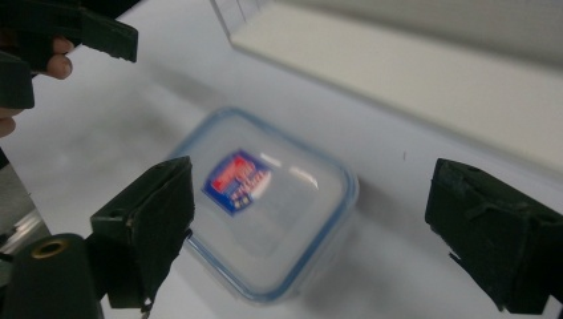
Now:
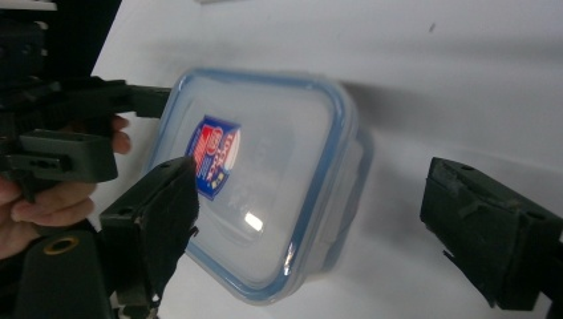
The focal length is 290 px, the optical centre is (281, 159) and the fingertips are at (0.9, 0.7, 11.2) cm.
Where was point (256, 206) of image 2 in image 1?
[272, 233]
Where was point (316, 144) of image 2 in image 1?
[330, 204]
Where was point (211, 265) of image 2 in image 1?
[216, 267]
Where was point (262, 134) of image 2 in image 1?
[289, 183]
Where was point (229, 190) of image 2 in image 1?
[251, 214]
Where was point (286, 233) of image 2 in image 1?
[292, 258]
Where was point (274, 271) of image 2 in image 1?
[275, 283]
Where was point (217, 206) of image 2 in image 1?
[235, 223]
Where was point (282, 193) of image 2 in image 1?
[296, 229]
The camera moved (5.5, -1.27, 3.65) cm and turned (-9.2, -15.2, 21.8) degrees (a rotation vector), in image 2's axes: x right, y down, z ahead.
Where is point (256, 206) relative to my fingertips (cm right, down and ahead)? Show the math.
In image 1: (272, 233)
Lens distortion: small
Corrected for the turn = (272, 233) rotated by (9.2, 15.2, -21.8) degrees = (368, 171)
Disparity in x = 368 - 256 = 112 px
Pixels from centre = 368 - 281 = 87 px
Depth = (focal length * move right - pixels from centre * move ahead) / disparity = (290 * 5.5 - 87 * 3.65) / 112 = (1595 - 317.55) / 112 = 1277.45 / 112 = 11.4 cm
Right of the camera = (x - centre x) * depth / focal length = (256 - 281) * 11.4 / 290 = -1.0 cm
Down from the camera = (y - centre y) * depth / focal length = (206 - 159) * 11.4 / 290 = 1.8 cm
From the fingertips = (right, down, depth) - fingertips = (-1.0, 1.8, 11.4) - (0.9, 0.7, 11.2) = (-1.9, 1.1, 0.2) cm
Between the fingers? maybe
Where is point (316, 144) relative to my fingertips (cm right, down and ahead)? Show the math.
In image 1: (330, 204)
Lens distortion: small
Corrected for the turn = (330, 204) rotated by (9.2, 15.2, -21.8) degrees = (418, 121)
Disparity in x = 418 - 316 = 102 px
Pixels from centre = 418 - 281 = 137 px
Depth = (focal length * move right - pixels from centre * move ahead) / disparity = (290 * 5.5 - 137 * 3.65) / 102 = (1595 - 500.05) / 102 = 1094.95 / 102 = 10.7 cm
Right of the camera = (x - centre x) * depth / focal length = (316 - 281) * 10.7 / 290 = 1.3 cm
Down from the camera = (y - centre y) * depth / focal length = (144 - 159) * 10.7 / 290 = -0.6 cm
From the fingertips = (right, down, depth) - fingertips = (1.3, -0.6, 10.7) - (0.9, 0.7, 11.2) = (0.4, -1.3, -0.5) cm
Between the fingers? maybe
